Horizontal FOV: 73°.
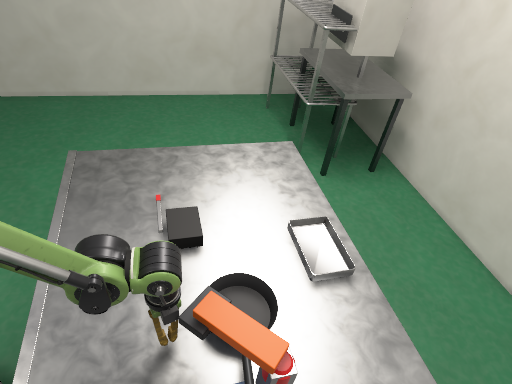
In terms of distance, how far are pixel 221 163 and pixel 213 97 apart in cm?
255.3

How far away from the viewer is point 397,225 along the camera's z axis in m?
2.525

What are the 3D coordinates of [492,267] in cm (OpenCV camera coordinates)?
(154.4, 49.3, 226.7)

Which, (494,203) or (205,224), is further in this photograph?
(494,203)

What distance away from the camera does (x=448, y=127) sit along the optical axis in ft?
8.250

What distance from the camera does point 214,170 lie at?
1340mm

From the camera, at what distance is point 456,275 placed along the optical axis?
222.8cm

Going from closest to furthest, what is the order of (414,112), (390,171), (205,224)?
(205,224) < (414,112) < (390,171)

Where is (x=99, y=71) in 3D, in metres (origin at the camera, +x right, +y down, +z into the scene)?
(-1.509, -1.162, 3.347)

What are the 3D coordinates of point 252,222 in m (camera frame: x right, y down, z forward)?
(-0.012, 0.101, 1.151)

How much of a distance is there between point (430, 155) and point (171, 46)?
8.329 ft

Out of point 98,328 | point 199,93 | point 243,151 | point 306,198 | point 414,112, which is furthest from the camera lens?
point 199,93

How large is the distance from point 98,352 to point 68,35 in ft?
10.414

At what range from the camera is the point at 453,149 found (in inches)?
97.95

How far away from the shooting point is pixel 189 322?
648mm

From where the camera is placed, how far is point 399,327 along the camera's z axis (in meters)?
0.918

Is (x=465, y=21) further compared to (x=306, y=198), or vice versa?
(x=465, y=21)

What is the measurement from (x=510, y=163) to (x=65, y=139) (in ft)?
10.548

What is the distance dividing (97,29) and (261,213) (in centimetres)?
284.7

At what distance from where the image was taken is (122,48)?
3265mm

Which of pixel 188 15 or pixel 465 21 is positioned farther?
pixel 188 15

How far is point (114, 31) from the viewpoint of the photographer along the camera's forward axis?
315.5 centimetres

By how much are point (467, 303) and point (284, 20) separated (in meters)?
2.930
